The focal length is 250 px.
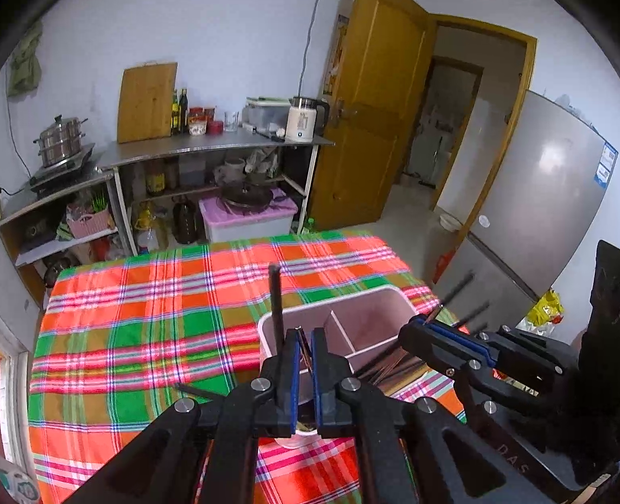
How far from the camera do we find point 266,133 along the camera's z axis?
4.048 ft

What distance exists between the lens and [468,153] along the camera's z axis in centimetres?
221.9

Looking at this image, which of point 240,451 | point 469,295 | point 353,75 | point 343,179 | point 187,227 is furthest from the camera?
point 343,179

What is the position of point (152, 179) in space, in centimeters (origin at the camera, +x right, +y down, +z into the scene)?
(-86.5, -41.7, 112.5)

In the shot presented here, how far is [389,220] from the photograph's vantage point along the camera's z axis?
229.0 cm

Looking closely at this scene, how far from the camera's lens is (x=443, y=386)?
29.4cm

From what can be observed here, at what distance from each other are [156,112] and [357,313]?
1.400 metres

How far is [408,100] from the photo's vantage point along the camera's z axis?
1.475 m

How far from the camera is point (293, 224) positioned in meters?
1.568

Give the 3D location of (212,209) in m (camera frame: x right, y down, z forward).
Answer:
(-0.541, -0.245, 1.293)

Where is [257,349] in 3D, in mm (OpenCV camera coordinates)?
(-67, 124, 295)

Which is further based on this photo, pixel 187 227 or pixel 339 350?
pixel 187 227

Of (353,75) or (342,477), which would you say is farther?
(353,75)

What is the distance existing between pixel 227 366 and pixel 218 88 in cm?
147.0

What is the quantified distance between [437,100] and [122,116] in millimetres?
3746

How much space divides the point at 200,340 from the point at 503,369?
12.73 inches

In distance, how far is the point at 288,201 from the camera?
4.817 feet

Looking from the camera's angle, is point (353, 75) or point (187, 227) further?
point (187, 227)

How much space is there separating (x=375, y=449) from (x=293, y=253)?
0.448 metres

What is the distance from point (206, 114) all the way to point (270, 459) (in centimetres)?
152.0

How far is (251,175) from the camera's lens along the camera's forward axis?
1453mm

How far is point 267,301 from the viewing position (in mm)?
371

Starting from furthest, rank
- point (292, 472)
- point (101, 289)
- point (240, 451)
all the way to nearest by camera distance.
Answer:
point (101, 289), point (292, 472), point (240, 451)
